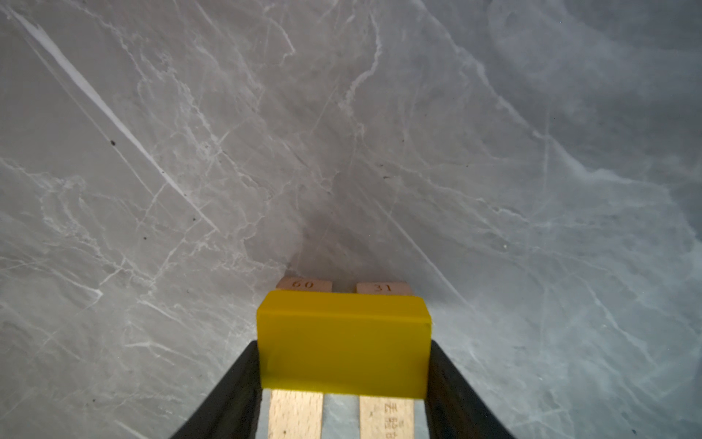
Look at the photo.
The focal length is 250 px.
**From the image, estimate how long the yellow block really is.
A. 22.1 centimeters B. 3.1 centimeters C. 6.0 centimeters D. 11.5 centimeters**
C.

